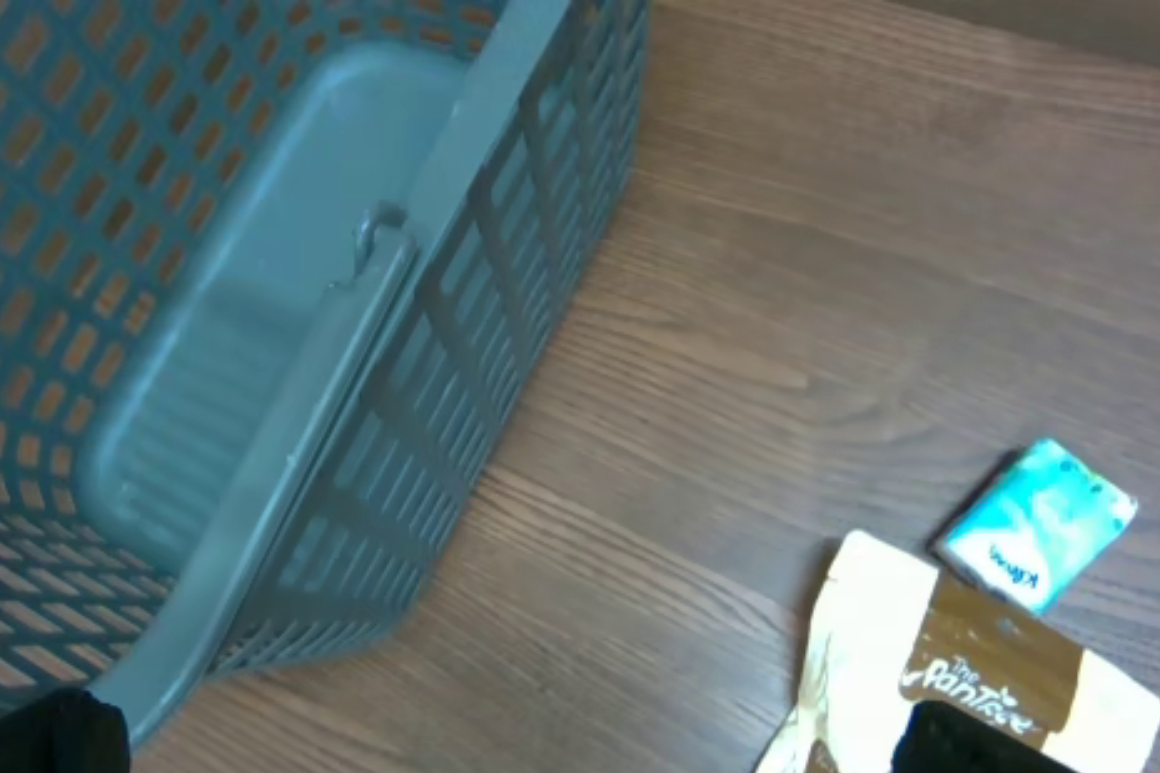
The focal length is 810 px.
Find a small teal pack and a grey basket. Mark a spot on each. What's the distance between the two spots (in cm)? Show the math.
Small teal pack: at (1051, 512), depth ≈ 37.7 cm
Grey basket: at (113, 382), depth ≈ 48.5 cm
Offset in the image plane ≈ 49.6 cm
Depth offset = 48.5 − 37.7 = 10.8 cm
Total distance = √(offset in the image plane² + depth offset²) = √(49.6² + 10.8²) = 50.8 cm
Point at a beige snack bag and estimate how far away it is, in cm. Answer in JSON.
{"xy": [916, 639], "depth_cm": 35.9}
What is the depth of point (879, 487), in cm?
42.5
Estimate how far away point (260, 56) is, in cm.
49.4
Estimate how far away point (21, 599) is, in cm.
31.4
